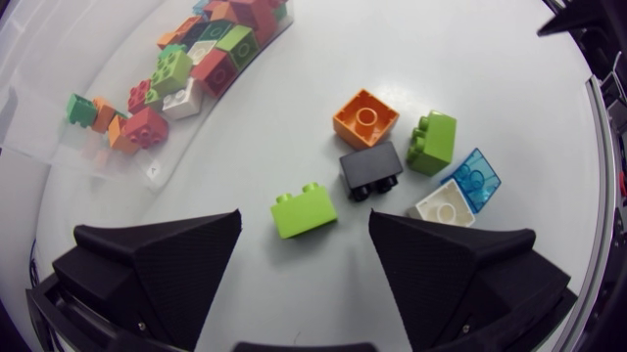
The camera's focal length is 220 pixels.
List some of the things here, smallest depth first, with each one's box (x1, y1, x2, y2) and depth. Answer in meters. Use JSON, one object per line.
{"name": "orange toy block", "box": [157, 32, 182, 50], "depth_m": 0.106}
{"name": "red toy block", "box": [127, 79, 151, 114], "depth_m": 0.109}
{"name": "white toy block", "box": [408, 179, 475, 227], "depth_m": 0.109}
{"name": "translucent blue toy block", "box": [441, 149, 501, 214], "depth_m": 0.111}
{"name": "lime green toy block", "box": [407, 110, 457, 176], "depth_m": 0.112}
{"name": "lime green toy block", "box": [270, 183, 337, 239], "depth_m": 0.112}
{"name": "orange toy block", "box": [174, 16, 202, 38], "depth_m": 0.112}
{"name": "lime green toy block", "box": [151, 50, 193, 97], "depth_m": 0.124}
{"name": "white toy block", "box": [187, 40, 217, 66], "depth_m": 0.134}
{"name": "lime green toy block", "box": [198, 20, 233, 41], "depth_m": 0.135}
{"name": "orange toy block", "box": [333, 89, 399, 150], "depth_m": 0.145}
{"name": "white toy block", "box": [163, 77, 204, 119], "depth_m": 0.150}
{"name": "red toy block", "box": [190, 48, 238, 97], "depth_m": 0.163}
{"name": "lime green toy block", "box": [216, 24, 259, 71], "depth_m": 0.167}

